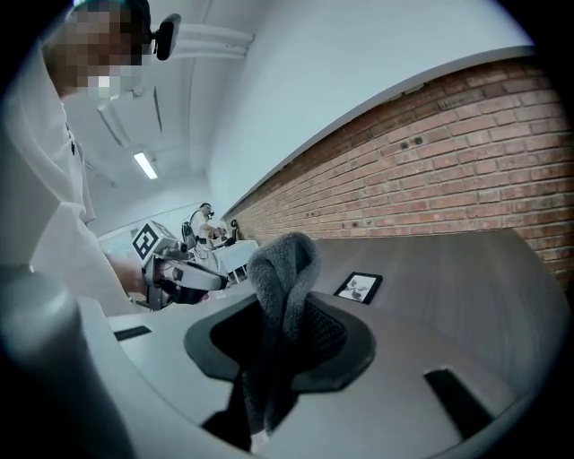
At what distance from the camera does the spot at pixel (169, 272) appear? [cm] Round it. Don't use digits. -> eighteen centimetres
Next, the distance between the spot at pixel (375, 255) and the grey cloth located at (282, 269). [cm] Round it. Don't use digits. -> sixty-two centimetres
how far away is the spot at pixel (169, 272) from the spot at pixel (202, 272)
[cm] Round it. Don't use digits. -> six centimetres
